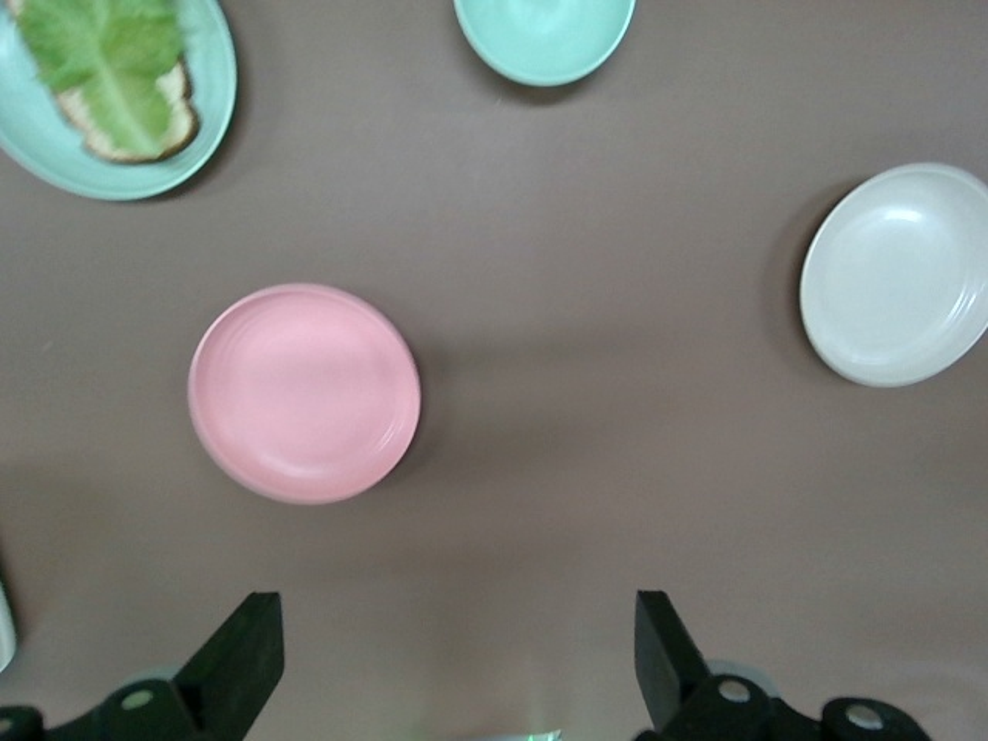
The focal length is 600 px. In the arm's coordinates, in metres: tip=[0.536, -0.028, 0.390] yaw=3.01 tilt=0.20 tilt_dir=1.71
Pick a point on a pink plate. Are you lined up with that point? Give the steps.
Pink plate: at (304, 392)
Going straight down, the gripper lands at: (462, 325)
Error right in the picture ≈ -0.146 m
Error up in the picture ≈ -0.056 m
Picture right, in the arm's axes = (cos(yaw), sin(yaw)) = (cos(3.01), sin(3.01)) = (-0.991, 0.131)
Picture up, in the arm's axes = (-sin(yaw), cos(yaw)) = (-0.131, -0.991)
Move = error right · picture right + error up · picture up = -0.146 · (-0.991, 0.131) + (-0.056) · (-0.131, -0.991) = (0.152, 0.036) m
Goal = tip + move = (0.536, -0.028) + (0.152, 0.036) = (0.688, 0.008) m
Distance to move = √(0.152² + 0.036²) = 0.156 m
Lined up (within 0.02 m)? 0.156 ≥ 0.02, so no
